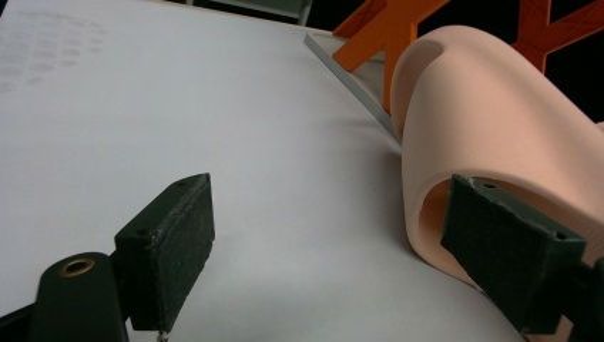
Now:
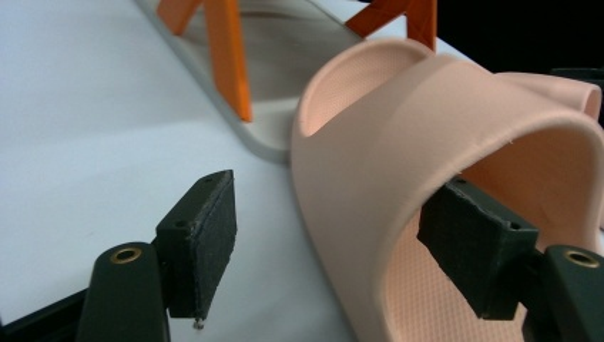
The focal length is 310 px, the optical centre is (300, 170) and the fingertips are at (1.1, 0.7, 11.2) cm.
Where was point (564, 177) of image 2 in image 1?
out of view
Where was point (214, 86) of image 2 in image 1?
[382, 109]
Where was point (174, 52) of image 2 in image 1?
[344, 84]
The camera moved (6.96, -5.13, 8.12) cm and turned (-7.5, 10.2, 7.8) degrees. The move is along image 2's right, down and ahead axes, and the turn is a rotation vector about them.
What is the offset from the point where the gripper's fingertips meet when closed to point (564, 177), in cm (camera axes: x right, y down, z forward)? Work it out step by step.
Match in image 1: out of view, so can't triangulate
Estimated depth ≈ 12.5 cm
Right of the camera ≈ 10.8 cm
Down from the camera ≈ 0.3 cm
From the fingertips = (right, down, depth) - fingertips = (10.8, 0.3, 12.5) - (1.1, 0.7, 11.2) = (9.7, -0.4, 1.3) cm
Would closing now pinch that exact spot? no
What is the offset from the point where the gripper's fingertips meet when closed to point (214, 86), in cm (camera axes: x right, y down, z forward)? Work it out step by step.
Match in image 1: (382, 109)
Lens distortion: small
Without the rotation = (382, 109) rotated by (7.5, -10.2, -7.8) degrees = (315, 61)
Parallax in x = 315 - 214 = 101 px
Pixels from centre = 315 - 300 = 15 px
Depth = (focal length × move right - pixels from centre × move ahead) / parallax = (310 × 6.96 - 15 × 8.12) / 101 = (2157.6 - 121.8) / 101 = 2035.8 / 101 = 20.2 cm
Right of the camera = (x - centre x) × depth / focal length = (214 - 300) × 20.2 / 310 = -5.6 cm
Down from the camera = (y - centre y) × depth / focal length = (86 - 170) × 20.2 / 310 = -5.5 cm
From the fingertips = (right, down, depth) - fingertips = (-5.6, -5.5, 20.2) - (1.1, 0.7, 11.2) = (-6.7, -6.2, 9.0) cm
Would closing now pinch that exact spot? no
